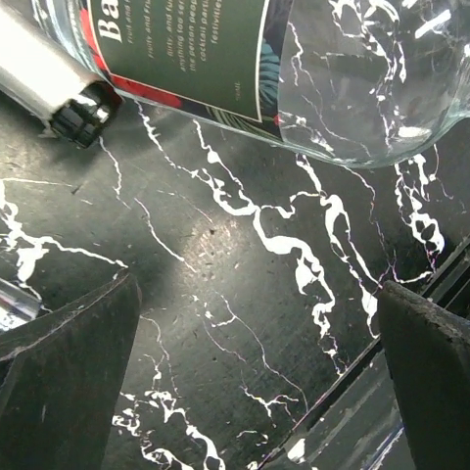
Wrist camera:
To touch the black cap at pixel (86, 115) and then the wine bottle at pixel (346, 78), should the gripper travel to the left or right? right
Taking x as the pixel column, increasing rightward, which object would argmax over x return: the black cap at pixel (86, 115) or the wine bottle at pixel (346, 78)? the wine bottle
